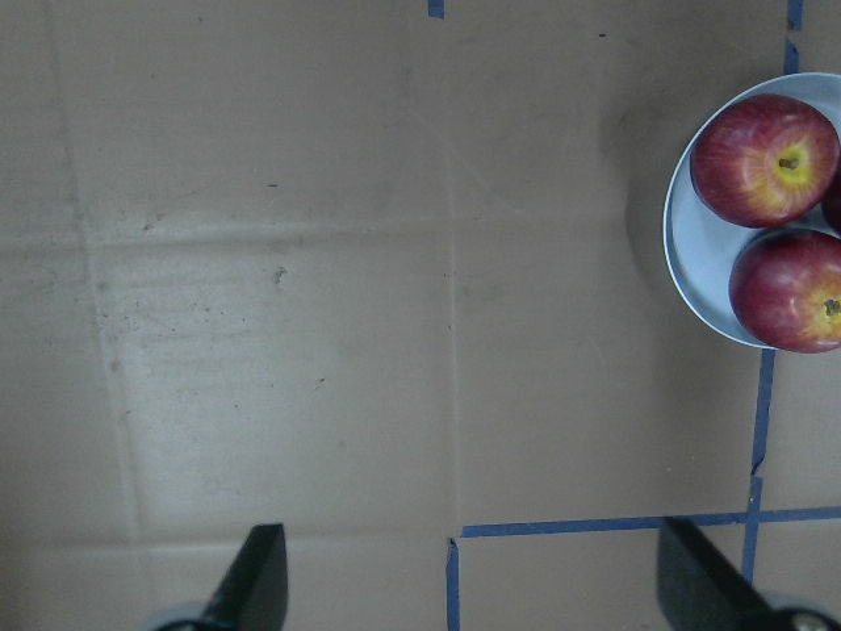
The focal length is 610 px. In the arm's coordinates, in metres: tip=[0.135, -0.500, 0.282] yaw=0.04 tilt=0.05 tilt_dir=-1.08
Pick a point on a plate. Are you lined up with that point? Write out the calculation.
Plate: at (702, 243)
Where the gripper would land: (433, 339)
Gap right in the picture ≈ 0.187 m
Gap up in the picture ≈ 0.064 m
Picture right, in the arm's axes = (cos(yaw), sin(yaw)) = (cos(0.04), sin(0.04)) = (0.999, 0.040)
Picture up, in the arm's axes = (-sin(yaw), cos(yaw)) = (-0.040, 0.999)
Move = gap right · picture right + gap up · picture up = 0.187 · (0.999, 0.040) + 0.064 · (-0.040, 0.999) = (0.184, 0.071) m
Goal = tip + move = (0.135, -0.500) + (0.184, 0.071) = (0.319, -0.429) m
Length of the move = √(0.184² + 0.071²) = 0.197 m
Lined up (within 0.02 m)? 0.197 ≥ 0.02, so no
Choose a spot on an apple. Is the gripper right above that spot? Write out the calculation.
Apple: at (764, 163)
Where the gripper would land: (433, 339)
Gap right in the picture ≈ 0.189 m
Gap up in the picture ≈ 0.111 m
Picture right, in the arm's axes = (cos(yaw), sin(yaw)) = (cos(0.04), sin(0.04)) = (0.999, 0.040)
Picture up, in the arm's axes = (-sin(yaw), cos(yaw)) = (-0.040, 0.999)
Move = gap right · picture right + gap up · picture up = 0.189 · (0.999, 0.040) + 0.111 · (-0.040, 0.999) = (0.184, 0.118) m
Goal = tip + move = (0.135, -0.500) + (0.184, 0.118) = (0.319, -0.382) m
Length of the move = √(0.184² + 0.118²) = 0.219 m
Lined up (within 0.02 m)? 0.219 ≥ 0.02, so no
